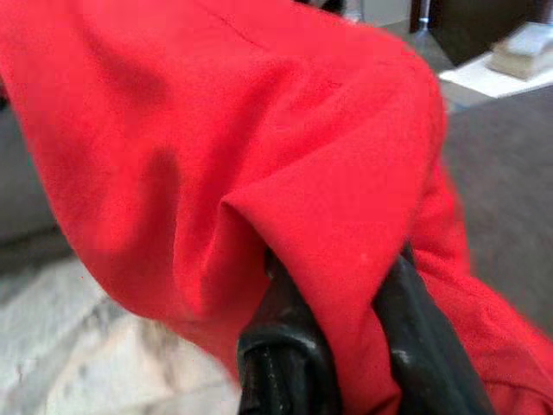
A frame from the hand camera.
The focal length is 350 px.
closer one? the spot at (371, 33) / the spot at (28, 330)
The spot at (371, 33).

Give an estimate of the distance between the spot at (15, 341) and the spot at (244, 248). Use m.
1.129 metres.

Taking depth into account, what's the distance between the spot at (376, 176) and the spot at (279, 82) in m?
0.039 metres.

